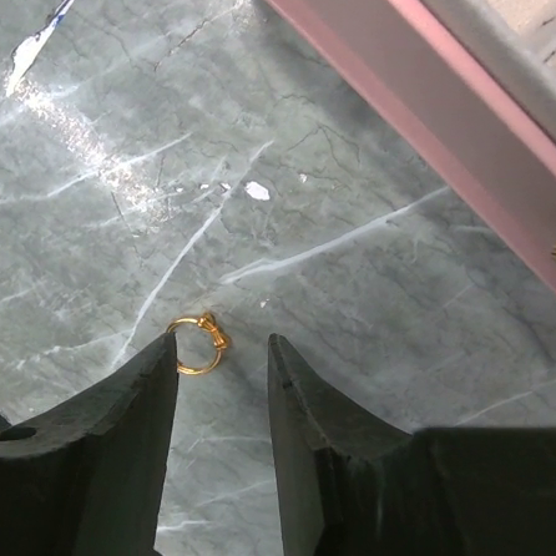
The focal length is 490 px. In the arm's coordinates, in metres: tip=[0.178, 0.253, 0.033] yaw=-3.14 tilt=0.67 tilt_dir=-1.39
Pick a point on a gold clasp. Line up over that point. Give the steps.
Gold clasp: at (205, 322)
Where the gripper would land: (232, 323)
Offset right in the picture ≈ -0.009 m
Offset up in the picture ≈ 0.001 m
Picture right, in the arm's axes = (cos(yaw), sin(yaw)) = (cos(-3.14), sin(-3.14)) = (-1.000, -0.002)
Picture up, in the arm's axes = (-sin(yaw), cos(yaw)) = (0.002, -1.000)
Move = offset right × picture right + offset up × picture up = -0.009 × (-1.000, -0.002) + 0.001 × (0.002, -1.000) = (0.009, -0.001) m
Goal = tip + move = (0.178, 0.253) + (0.009, -0.001) = (0.187, 0.252) m
Length of the move = √(0.009² + (-0.001)²) = 0.009 m
Already lined up (within 0.02 m)? 0.009 < 0.02, so yes
